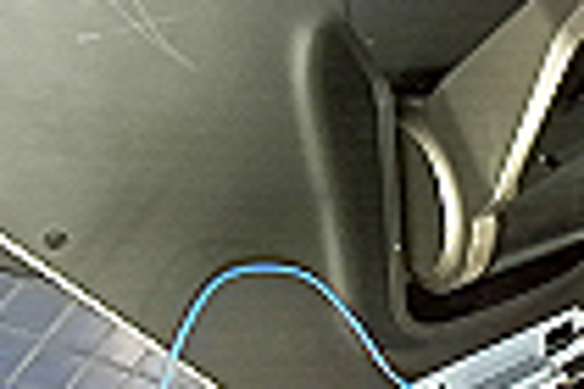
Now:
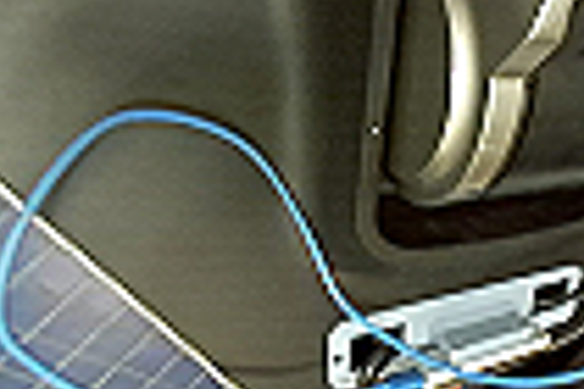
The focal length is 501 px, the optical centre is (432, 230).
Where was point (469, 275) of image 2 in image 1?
[488, 333]
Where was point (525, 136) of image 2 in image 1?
[502, 239]
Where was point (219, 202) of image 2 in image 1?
[292, 318]
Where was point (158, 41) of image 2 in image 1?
[239, 217]
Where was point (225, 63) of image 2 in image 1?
[283, 221]
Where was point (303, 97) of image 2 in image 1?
[339, 230]
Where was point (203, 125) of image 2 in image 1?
[276, 269]
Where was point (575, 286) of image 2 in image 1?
[579, 325]
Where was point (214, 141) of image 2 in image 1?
[284, 278]
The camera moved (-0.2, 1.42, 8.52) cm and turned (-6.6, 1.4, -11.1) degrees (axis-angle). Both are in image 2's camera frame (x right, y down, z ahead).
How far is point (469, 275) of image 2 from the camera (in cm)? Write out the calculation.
Same point in image 1: (488, 333)
Lens distortion: small
Corrected for the turn = (488, 333) rotated by (6.6, -1.4, 11.1) degrees = (460, 282)
Disparity in x = 460 - 469 = -9 px, too small to triangulate
Depth ≈ 35.4 cm
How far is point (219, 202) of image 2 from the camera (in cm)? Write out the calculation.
Same point in image 1: (292, 318)
Lens distortion: small
Corrected for the turn = (292, 318) rotated by (6.6, -1.4, 11.1) degrees = (272, 231)
Disparity in x = 272 - 219 = 53 px
Pixels from centre = 272 - 432 = -160 px
Depth = (focal length · move right - pixels from centre · move ahead) / disparity = (501 · (-0.2) - (-160) · 8.52) / 53 = (-100.2 - (-1363.2)) / 53 = 1263 / 53 = 23.8 cm
